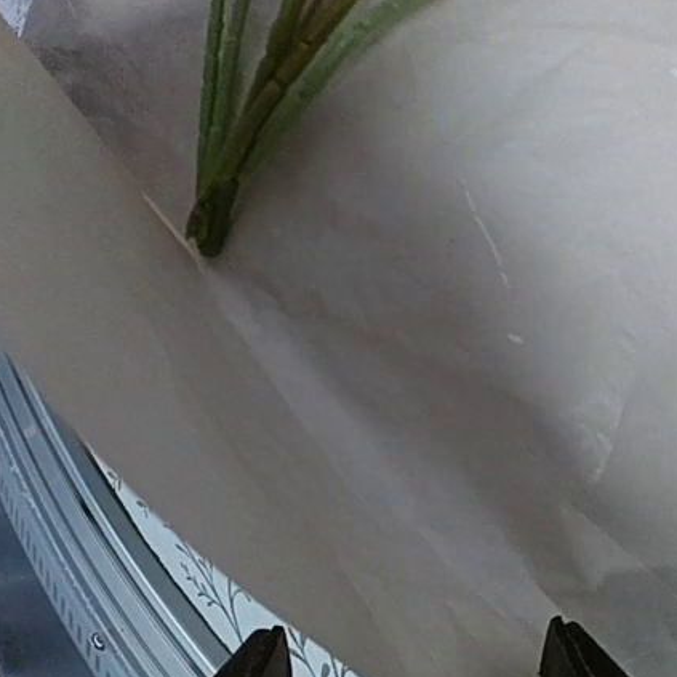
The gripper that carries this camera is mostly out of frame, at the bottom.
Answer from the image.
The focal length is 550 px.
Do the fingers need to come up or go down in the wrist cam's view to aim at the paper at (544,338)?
Up.
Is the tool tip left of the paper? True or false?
True.
